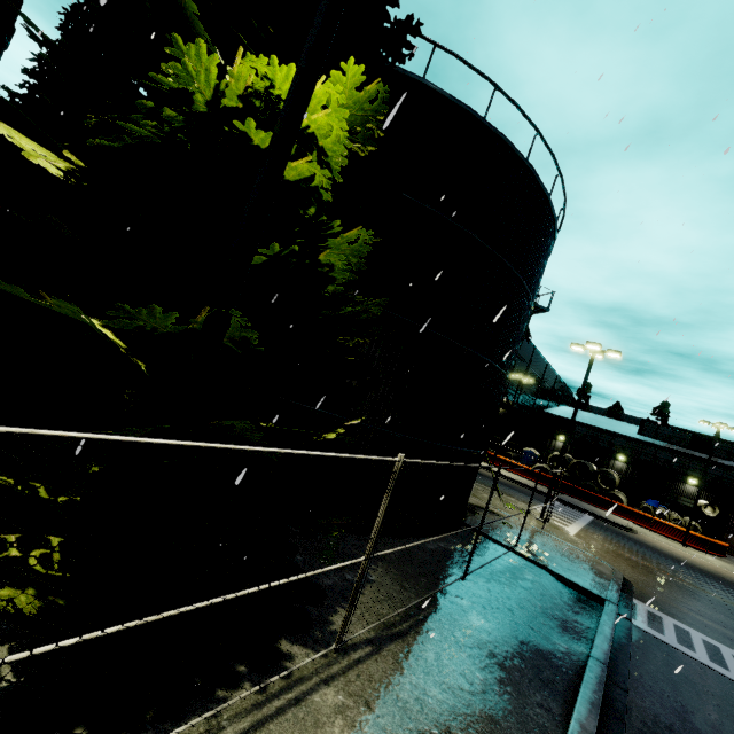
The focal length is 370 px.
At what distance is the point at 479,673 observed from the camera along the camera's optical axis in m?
6.37

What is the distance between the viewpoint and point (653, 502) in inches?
1325

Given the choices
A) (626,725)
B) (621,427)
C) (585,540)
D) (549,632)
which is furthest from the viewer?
(621,427)

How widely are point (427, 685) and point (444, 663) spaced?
74 cm

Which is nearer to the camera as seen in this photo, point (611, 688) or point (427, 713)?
point (427, 713)

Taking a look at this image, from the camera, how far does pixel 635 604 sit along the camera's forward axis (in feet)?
41.0

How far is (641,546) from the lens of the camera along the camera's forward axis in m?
23.4

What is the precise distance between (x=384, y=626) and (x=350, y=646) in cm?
99

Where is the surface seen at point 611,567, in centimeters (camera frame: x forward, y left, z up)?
(1506, -1005, -821)

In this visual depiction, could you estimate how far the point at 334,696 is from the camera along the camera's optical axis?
4.84 metres

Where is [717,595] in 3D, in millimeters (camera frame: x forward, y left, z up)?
(17562, -16767, -10949)

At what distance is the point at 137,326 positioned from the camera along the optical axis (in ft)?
12.1

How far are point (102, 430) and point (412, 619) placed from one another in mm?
6410

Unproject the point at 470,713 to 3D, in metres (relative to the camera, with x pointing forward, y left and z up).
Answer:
(5.45, -1.54, -5.15)

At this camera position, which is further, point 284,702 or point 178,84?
point 284,702

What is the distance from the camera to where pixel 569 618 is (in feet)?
33.5

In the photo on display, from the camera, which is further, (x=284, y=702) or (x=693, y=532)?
(x=693, y=532)

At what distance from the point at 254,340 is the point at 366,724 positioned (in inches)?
196

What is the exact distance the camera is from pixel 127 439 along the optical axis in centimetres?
271

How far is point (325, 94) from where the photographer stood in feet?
15.3

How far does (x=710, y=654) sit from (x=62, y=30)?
29.6m

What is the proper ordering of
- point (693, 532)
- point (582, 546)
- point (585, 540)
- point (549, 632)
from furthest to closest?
point (693, 532) > point (585, 540) > point (582, 546) > point (549, 632)

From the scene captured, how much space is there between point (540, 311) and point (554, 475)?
9.15 metres
